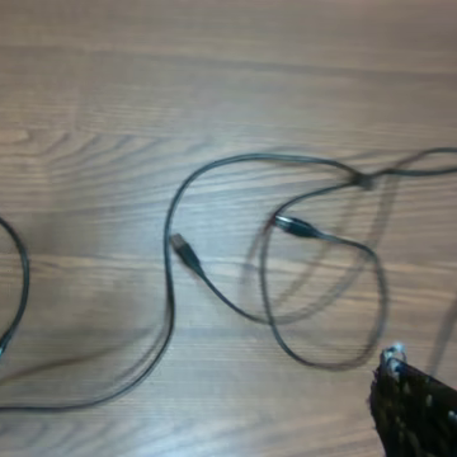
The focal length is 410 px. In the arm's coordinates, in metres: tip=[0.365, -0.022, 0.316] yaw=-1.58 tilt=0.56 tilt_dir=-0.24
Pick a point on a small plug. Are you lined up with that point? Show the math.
Small plug: at (183, 249)
Spot straight below the gripper: (127, 290)
Offset right in the picture ≈ 0.056 m
Offset up in the picture ≈ 0.042 m
Picture right, in the arm's axes = (cos(yaw), sin(yaw)) = (cos(-1.58), sin(-1.58)) = (-0.009, -1.000)
Picture up, in the arm's axes = (-sin(yaw), cos(yaw)) = (1.000, -0.009)
Move = offset right × picture right + offset up × picture up = 0.056 × (-0.009, -1.000) + 0.042 × (1.000, -0.009) = (0.041, -0.056) m
Goal = tip + move = (0.365, -0.022) + (0.041, -0.056) = (0.406, -0.078) m
Length of the move = √(0.041² + (-0.056)²) = 0.069 m
Lined up (within 0.02 m)? 0.069 ≥ 0.02, so no
